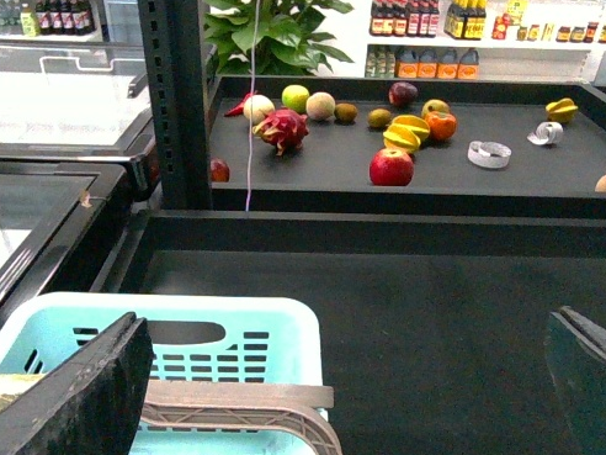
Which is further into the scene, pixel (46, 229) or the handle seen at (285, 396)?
Pixel (46, 229)
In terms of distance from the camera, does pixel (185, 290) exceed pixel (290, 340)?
Yes
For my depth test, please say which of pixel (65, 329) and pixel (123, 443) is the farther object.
Pixel (65, 329)
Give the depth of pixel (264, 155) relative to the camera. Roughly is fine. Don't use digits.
One hundred twenty-four centimetres
